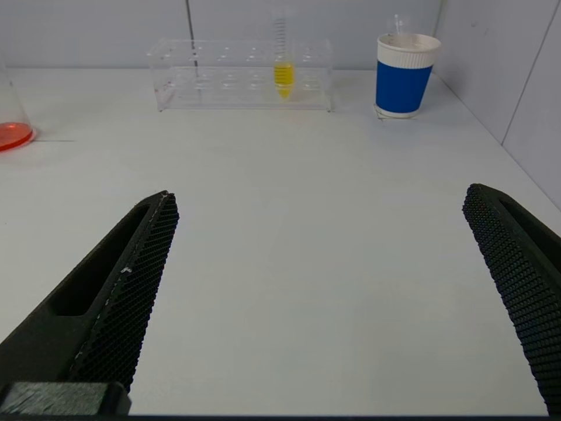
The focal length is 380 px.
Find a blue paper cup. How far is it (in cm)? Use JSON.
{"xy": [407, 50], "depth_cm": 44.1}
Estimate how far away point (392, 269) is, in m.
0.29
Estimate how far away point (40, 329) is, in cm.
7.3
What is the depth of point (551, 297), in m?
0.08
